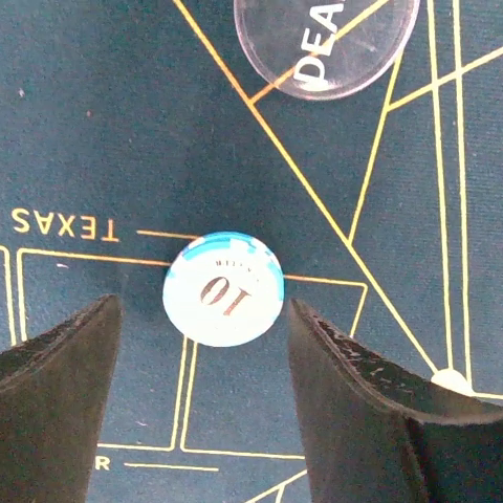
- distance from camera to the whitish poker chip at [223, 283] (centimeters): 15.0
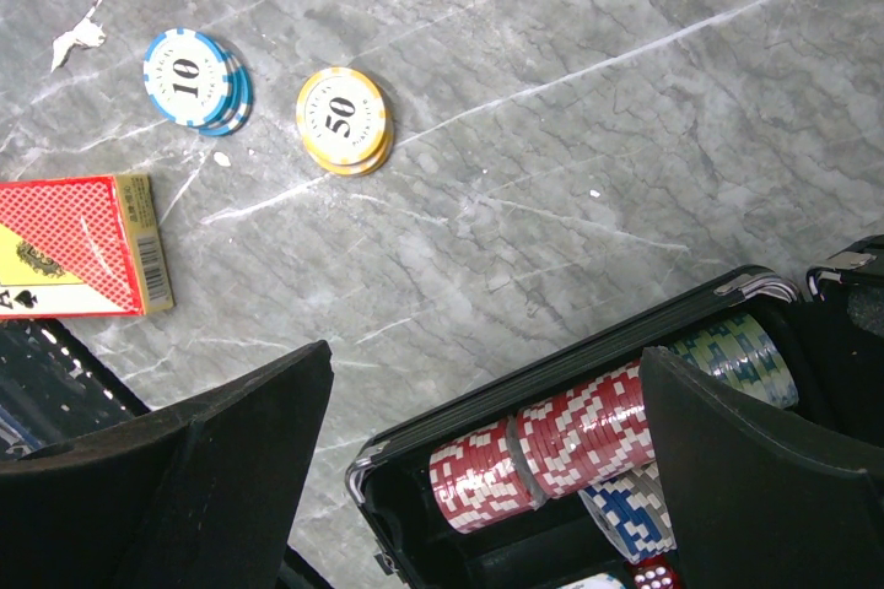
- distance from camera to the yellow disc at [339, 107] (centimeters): 22.5
